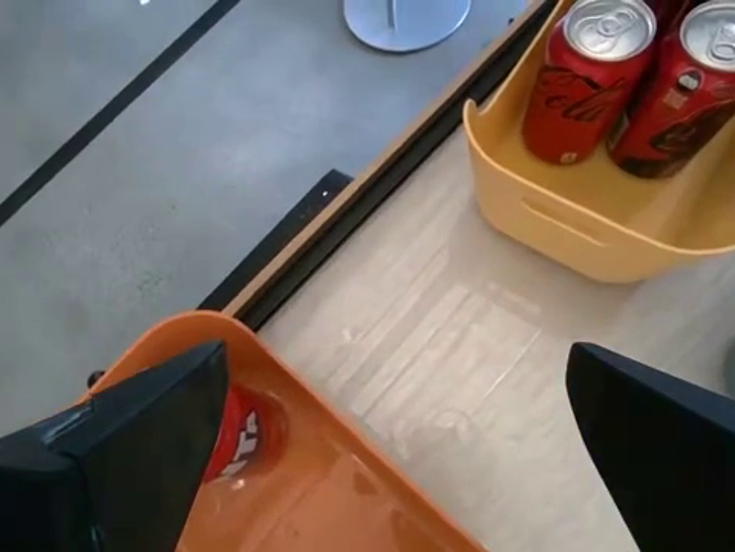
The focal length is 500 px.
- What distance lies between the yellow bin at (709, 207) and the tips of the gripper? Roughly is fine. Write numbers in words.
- Three hundred sixty-one millimetres
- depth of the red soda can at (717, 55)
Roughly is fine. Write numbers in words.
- Two hundred ninety-three millimetres
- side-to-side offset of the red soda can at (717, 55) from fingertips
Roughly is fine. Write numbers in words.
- Right two hundred sixteen millimetres
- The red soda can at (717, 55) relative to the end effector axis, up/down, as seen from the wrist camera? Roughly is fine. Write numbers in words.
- Up eighty-two millimetres
